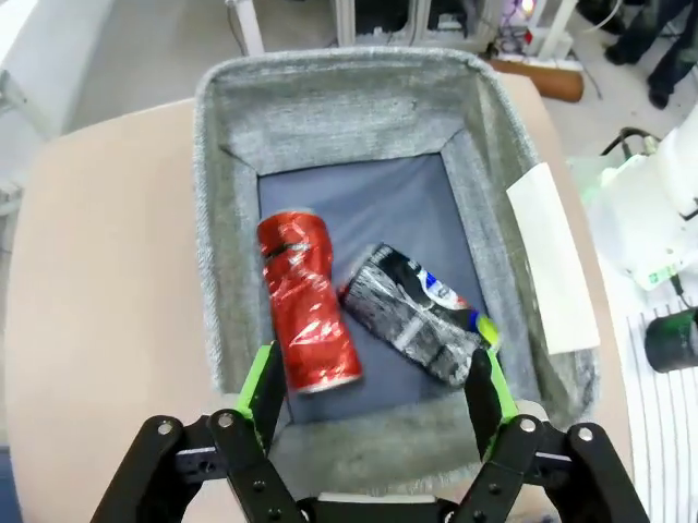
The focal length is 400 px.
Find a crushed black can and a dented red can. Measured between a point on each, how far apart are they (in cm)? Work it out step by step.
Crushed black can: pixel (417, 312), depth ~ 25.4 cm
Dented red can: pixel (307, 316), depth ~ 25.1 cm
Offset in the image plane ~ 7.1 cm
Depth offset = 25.4 - 25.1 = 0.3 cm
Total distance = sqrt(offset in the image plane**2 + depth offset**2) = sqrt(7.1**2 + 0.3**2) = 7.1 cm
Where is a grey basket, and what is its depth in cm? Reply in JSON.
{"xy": [328, 114], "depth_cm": 30.5}
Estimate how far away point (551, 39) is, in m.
1.28
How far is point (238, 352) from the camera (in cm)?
23.0
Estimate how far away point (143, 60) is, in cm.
145.7
